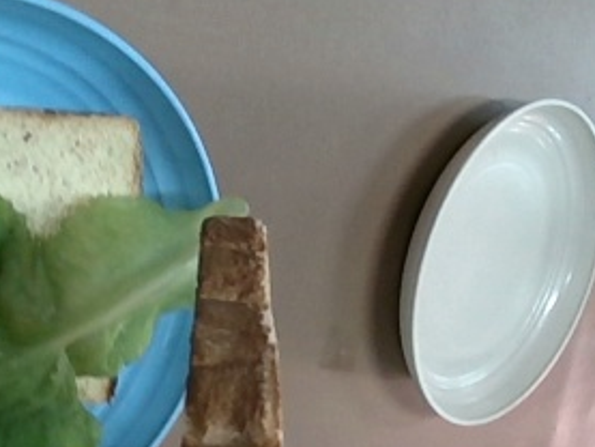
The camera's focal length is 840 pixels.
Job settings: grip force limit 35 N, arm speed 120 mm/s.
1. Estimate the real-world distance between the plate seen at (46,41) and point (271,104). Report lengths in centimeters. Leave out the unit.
11.4
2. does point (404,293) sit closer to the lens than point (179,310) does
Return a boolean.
False
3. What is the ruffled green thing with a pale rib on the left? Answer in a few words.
A lettuce leaf
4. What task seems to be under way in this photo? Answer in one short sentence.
A sandwich seems to be being made.
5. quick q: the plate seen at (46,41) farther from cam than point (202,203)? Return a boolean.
False
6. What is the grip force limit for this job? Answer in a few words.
35 N
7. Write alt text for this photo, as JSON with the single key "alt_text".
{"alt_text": "A lettuce leaf over sliced bread on a blue plate, with an empty white dish to the right."}
